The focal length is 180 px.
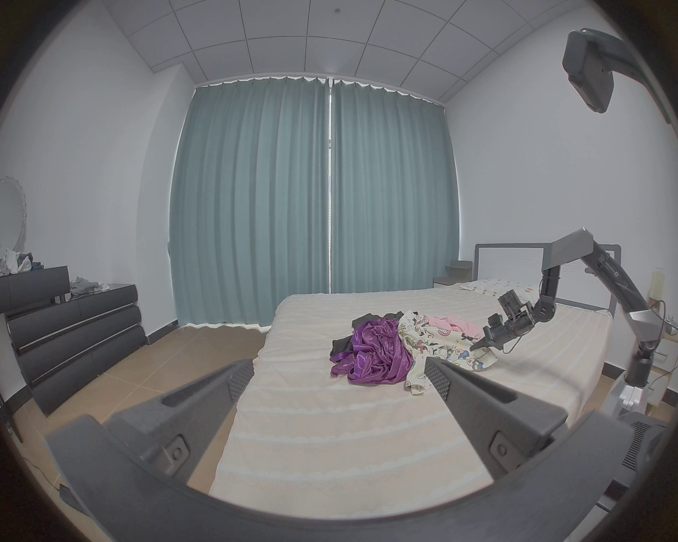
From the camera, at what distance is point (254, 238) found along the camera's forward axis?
1637mm

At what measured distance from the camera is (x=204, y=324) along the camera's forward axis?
1.651m

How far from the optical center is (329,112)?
161.0 cm

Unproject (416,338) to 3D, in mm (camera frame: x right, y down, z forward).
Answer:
(241, 207, 513)

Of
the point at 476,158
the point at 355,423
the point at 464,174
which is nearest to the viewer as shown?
the point at 355,423

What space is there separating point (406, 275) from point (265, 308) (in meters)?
1.512

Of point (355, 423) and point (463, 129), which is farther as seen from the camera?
point (463, 129)

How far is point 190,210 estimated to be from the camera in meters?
1.486

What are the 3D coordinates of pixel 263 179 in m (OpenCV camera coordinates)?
(-0.713, -0.892, 1.588)

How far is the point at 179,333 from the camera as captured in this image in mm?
1430

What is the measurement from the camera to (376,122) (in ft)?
5.623

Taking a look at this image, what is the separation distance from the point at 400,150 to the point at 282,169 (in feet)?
4.365

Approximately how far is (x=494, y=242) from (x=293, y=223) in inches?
80.46

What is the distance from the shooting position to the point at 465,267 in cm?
185.6

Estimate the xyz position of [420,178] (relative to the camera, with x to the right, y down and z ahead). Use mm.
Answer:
(948, -1062, 1860)

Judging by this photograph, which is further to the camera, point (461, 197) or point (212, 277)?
point (461, 197)

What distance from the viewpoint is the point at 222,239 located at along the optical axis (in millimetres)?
1579

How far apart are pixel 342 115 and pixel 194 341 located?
8.971 ft

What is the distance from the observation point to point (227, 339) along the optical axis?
1448 mm

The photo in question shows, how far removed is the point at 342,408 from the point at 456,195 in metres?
2.520

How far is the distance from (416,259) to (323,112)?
6.369 feet

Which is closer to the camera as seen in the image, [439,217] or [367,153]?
[367,153]

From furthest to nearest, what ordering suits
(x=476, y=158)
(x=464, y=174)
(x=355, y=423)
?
1. (x=464, y=174)
2. (x=476, y=158)
3. (x=355, y=423)
